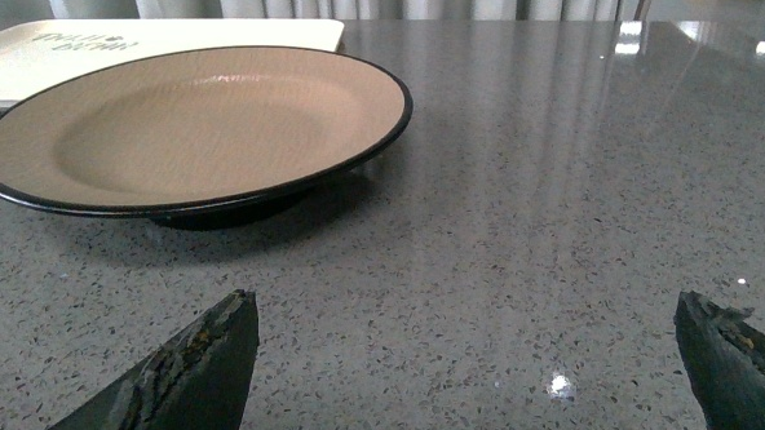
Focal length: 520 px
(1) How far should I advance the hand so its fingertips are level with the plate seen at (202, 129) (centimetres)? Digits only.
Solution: 23
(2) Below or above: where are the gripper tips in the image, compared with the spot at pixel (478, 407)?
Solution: above
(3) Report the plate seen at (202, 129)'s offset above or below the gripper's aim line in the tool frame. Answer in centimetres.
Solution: 6 down
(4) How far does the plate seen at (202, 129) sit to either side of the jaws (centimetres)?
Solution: 15 to the left
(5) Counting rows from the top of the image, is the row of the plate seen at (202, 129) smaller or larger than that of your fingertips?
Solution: smaller
